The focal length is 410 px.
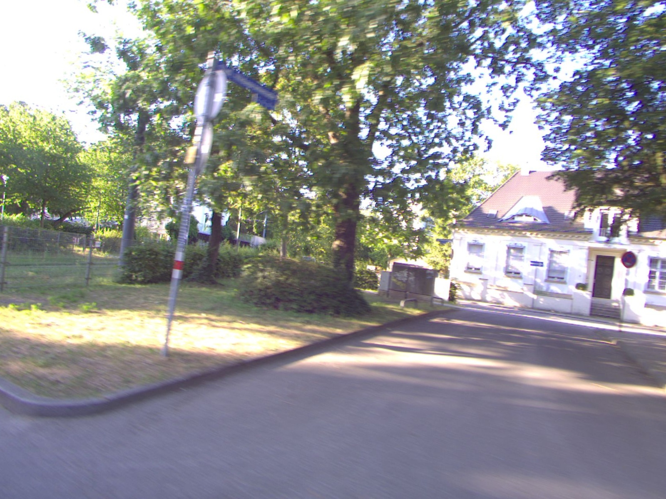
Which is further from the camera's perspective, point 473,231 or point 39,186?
point 473,231

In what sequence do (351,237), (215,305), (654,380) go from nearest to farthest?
(654,380) → (215,305) → (351,237)

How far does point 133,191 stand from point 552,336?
1348 centimetres

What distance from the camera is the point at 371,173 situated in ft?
28.1

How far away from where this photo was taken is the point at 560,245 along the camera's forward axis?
94.0ft

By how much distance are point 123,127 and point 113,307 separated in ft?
14.0

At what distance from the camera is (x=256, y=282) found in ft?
32.3

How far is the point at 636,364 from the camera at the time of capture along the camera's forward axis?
8723 millimetres

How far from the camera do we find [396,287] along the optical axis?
18575 mm

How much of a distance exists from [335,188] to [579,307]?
2356 cm

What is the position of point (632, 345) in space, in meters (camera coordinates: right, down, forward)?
(8.05, 2.50, 11.12)

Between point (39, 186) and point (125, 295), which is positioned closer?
point (125, 295)

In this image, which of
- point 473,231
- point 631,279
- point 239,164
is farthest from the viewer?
point 473,231

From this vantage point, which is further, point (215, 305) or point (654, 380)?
point (215, 305)

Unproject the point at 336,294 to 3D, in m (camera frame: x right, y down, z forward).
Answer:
(0.09, 1.09, 10.24)

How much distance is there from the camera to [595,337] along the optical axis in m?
12.9

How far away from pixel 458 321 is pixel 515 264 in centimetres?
1979

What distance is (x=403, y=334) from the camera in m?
8.91

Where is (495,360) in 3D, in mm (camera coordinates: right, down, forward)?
(2919, 1922, 7385)

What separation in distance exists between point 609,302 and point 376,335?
2536 centimetres

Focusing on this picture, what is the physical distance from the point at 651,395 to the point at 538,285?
81.0 ft

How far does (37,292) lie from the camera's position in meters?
8.79

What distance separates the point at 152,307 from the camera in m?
8.18
